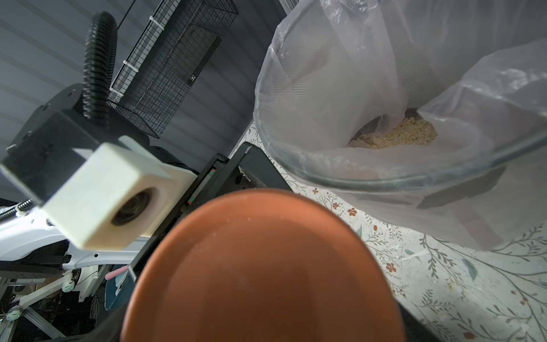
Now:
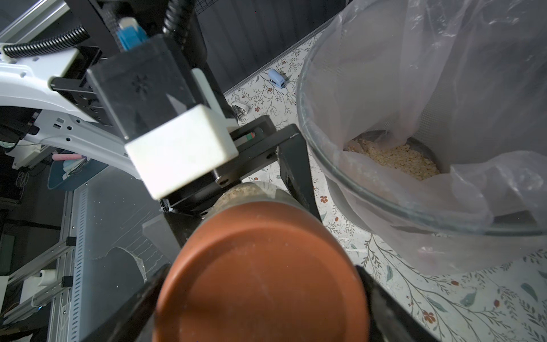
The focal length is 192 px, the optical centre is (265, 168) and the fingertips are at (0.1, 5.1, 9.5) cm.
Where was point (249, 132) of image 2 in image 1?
[211, 170]
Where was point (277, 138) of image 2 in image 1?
[234, 160]
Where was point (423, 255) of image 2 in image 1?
[472, 227]
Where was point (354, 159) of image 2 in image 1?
[321, 154]
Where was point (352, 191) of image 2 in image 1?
[336, 188]
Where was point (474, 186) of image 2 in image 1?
[454, 118]
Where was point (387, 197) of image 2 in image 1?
[365, 176]
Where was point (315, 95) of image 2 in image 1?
[276, 117]
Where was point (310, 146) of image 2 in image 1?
[276, 161]
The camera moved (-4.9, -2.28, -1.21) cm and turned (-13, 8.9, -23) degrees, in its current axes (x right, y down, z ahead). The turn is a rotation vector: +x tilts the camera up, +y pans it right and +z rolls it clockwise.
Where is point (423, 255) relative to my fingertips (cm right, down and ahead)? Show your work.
Same point in image 1: (472, 227)
Lens distortion: small
Corrected for the turn = (472, 227) rotated by (13, -8.9, 23) degrees = (382, 234)
Disparity in x = 382 - 423 = -41 px
Pixels from centre = 382 - 265 = 117 px
Depth = (focal length × move right - pixels from centre × move ahead) / disparity = (192 × (-4.9) - 117 × (-1.21)) / (-41) = (-940.8 - (-141.57)) / (-41) = -799.23 / (-41) = 19.5 cm
Right of the camera ≈ 16.1 cm
Down from the camera ≈ 8.3 cm
From the fingertips = (right, down, depth) - fingertips = (16.1, 8.3, 19.5) - (0.1, 5.1, 9.5) = (16.0, 3.2, 10.0) cm
Would closing now pinch that exact spot? no
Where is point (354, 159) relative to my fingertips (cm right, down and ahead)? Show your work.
Same point in image 1: (321, 154)
Lens distortion: small
Corrected for the turn = (321, 154) rotated by (13, -8.9, 23) degrees = (301, 129)
Disparity in x = 301 - 354 = -53 px
Pixels from centre = 301 - 265 = 36 px
Depth = (focal length × move right - pixels from centre × move ahead) / disparity = (192 × (-4.9) - 36 × (-1.21)) / (-53) = (-940.8 - (-43.56)) / (-53) = -897.24 / (-53) = 16.9 cm
Right of the camera = (x - centre x) × depth / focal length = (354 - 265) × 16.9 / 192 = 7.8 cm
Down from the camera = (y - centre y) × depth / focal length = (159 - 168) × 16.9 / 192 = -0.8 cm
From the fingertips = (right, down, depth) - fingertips = (7.8, -0.8, 16.9) - (0.1, 5.1, 9.5) = (7.7, -5.9, 7.4) cm
Would closing now pinch that exact spot? no
